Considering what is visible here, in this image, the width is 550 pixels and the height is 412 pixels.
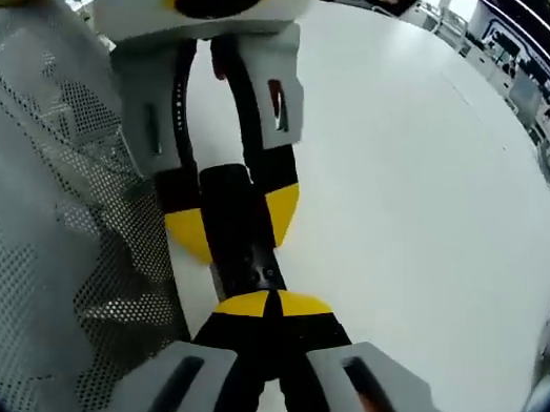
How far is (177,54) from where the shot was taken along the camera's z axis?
0.226 ft

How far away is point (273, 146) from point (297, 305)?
0.078 meters

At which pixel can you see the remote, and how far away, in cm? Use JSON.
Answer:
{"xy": [241, 239], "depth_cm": 14.2}

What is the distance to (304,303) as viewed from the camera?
9.4 centimetres

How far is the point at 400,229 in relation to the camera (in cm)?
16.6

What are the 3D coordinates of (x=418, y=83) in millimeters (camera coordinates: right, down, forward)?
(260, -215, 289)

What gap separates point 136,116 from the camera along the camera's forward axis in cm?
7.7

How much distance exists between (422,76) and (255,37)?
0.424 meters

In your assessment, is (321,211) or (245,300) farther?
(321,211)

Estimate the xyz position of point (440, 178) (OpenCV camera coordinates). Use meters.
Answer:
(0.186, -0.028, 0.196)

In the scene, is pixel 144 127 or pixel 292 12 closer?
pixel 292 12

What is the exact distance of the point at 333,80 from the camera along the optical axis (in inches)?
9.78

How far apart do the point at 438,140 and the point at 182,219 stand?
0.304 meters

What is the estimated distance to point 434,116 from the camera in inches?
9.83

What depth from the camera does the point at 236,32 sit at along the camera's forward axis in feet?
0.230

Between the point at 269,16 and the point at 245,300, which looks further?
the point at 245,300

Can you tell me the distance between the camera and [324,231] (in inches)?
6.32

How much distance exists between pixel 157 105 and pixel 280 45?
6.2 cm
